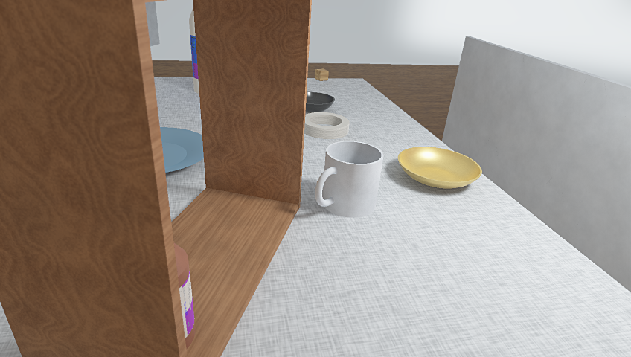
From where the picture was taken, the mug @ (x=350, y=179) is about 0.58 m away.
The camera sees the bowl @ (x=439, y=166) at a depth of 0.78 m.
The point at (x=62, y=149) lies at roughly 0.23 m from the camera.
